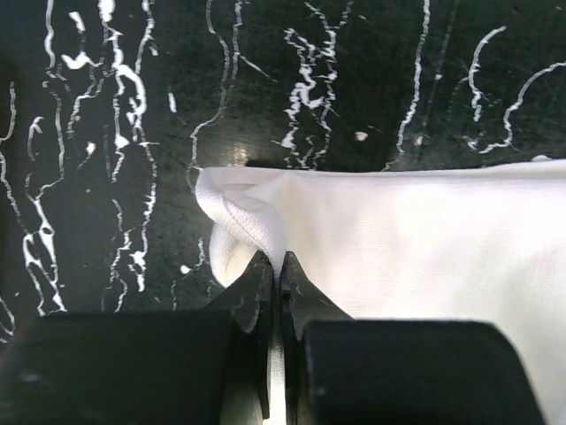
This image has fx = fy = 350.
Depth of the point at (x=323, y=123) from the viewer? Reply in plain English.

Roughly 17.3 cm from the viewpoint.

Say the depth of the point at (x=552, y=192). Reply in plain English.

Close to 15.6 cm.

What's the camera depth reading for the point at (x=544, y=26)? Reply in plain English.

I'd say 14.7 cm.

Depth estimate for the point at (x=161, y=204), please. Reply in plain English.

The depth is 20.0 cm.

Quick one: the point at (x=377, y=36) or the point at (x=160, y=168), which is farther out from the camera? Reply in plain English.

The point at (x=160, y=168), I'd say.

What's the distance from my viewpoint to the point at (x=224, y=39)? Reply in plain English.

17.4 cm, roughly.

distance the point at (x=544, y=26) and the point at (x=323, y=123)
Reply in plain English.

10.2 cm

